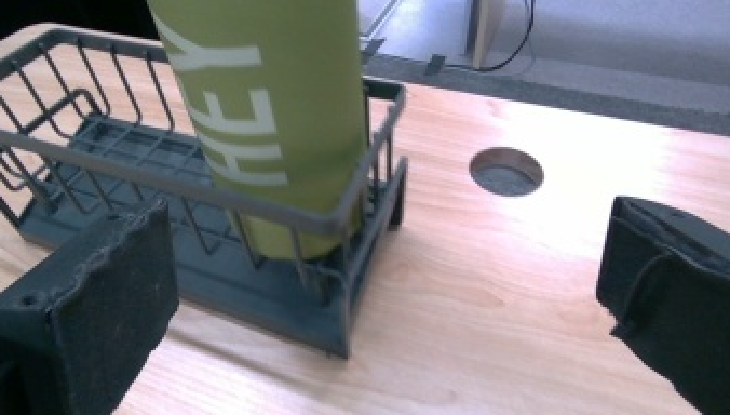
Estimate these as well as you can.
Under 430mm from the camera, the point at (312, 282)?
yes

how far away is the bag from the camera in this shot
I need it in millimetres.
This photo doesn't show any bag.

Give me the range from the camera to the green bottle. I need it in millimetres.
145mm

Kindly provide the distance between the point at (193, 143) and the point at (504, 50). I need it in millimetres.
1676mm

